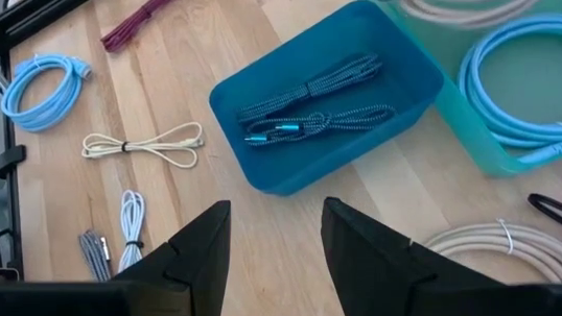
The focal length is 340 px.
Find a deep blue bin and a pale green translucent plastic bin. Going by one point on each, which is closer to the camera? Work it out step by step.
Deep blue bin: pixel (283, 167), depth ≈ 35.9 cm
Pale green translucent plastic bin: pixel (529, 68), depth ≈ 31.5 cm
Depths: 31.5 < 35.9
Answer: pale green translucent plastic bin
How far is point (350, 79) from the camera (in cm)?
36.0
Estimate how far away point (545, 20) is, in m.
0.313
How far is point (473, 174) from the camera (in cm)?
30.1
